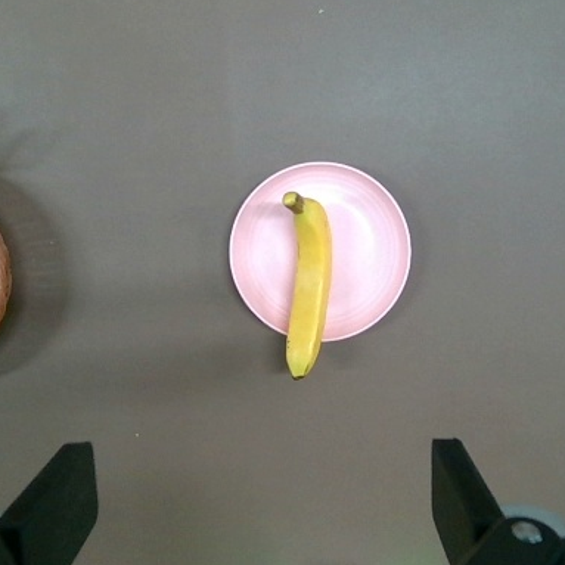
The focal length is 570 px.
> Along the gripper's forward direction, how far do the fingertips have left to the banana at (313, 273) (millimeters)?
420 millimeters
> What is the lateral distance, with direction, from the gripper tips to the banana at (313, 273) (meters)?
right: 0.027 meters
